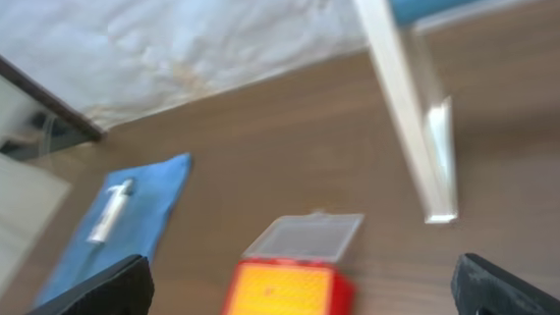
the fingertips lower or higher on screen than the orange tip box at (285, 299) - higher
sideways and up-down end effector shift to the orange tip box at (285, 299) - left by 19 mm, down by 206 mm
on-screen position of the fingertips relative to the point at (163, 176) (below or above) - below
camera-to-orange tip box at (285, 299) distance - 329 mm
